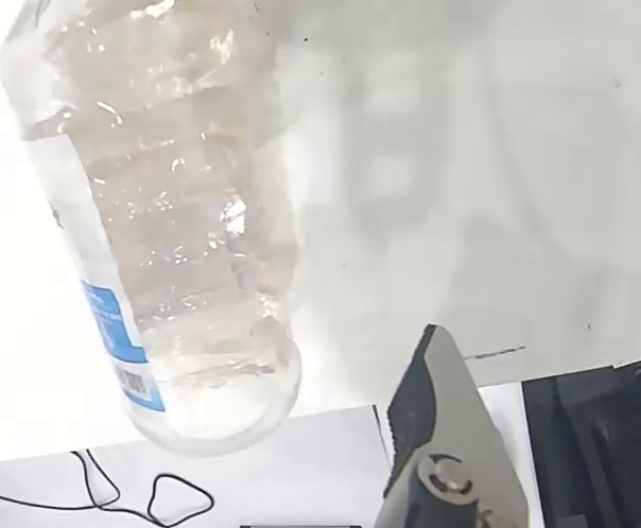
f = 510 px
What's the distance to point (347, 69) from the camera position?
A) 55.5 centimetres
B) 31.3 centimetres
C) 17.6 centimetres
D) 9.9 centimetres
C
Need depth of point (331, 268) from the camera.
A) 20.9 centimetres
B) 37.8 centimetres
A
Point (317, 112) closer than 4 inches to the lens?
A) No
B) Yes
A
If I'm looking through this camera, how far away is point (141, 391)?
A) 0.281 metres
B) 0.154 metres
B
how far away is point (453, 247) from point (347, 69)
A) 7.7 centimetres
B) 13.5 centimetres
A
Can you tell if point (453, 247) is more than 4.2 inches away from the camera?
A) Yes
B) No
A
